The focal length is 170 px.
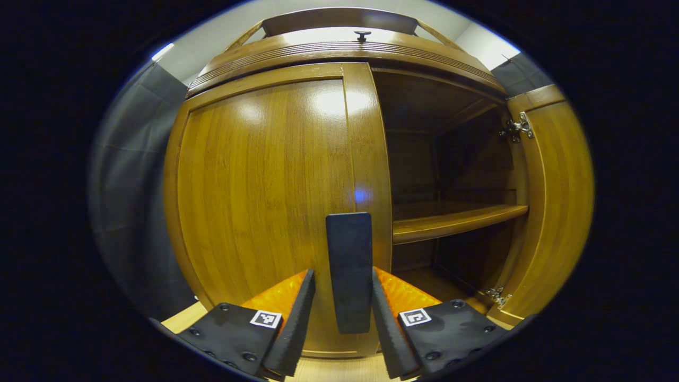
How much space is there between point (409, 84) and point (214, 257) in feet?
1.175

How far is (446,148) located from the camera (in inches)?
16.97

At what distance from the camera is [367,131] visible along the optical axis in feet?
0.467

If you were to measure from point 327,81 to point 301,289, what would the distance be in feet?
0.701

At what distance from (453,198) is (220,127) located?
0.557 metres

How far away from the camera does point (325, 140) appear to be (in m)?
0.142

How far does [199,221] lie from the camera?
0.139m

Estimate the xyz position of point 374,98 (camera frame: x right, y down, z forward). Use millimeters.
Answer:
(35, -107, 141)

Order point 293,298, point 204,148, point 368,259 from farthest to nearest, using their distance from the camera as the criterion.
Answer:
point 204,148, point 368,259, point 293,298

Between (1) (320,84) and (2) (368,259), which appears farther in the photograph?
(1) (320,84)

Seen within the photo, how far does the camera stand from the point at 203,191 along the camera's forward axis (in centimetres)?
13.9

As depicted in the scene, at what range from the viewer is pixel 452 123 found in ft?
1.084

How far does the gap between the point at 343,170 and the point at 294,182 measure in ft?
0.143

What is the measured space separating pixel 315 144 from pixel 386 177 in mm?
70

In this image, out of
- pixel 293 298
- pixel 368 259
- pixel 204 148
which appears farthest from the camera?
pixel 204 148

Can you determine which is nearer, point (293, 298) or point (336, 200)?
point (293, 298)

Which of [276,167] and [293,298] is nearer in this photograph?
[293,298]

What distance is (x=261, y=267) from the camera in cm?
14.2

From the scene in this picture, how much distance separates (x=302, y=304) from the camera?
0.081 m

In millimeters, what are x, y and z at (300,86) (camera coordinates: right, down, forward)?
(-40, -126, 140)

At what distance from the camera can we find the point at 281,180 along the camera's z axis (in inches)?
5.60

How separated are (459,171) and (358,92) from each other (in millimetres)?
404

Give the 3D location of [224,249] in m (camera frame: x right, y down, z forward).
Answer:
(-0.121, 0.067, 0.141)
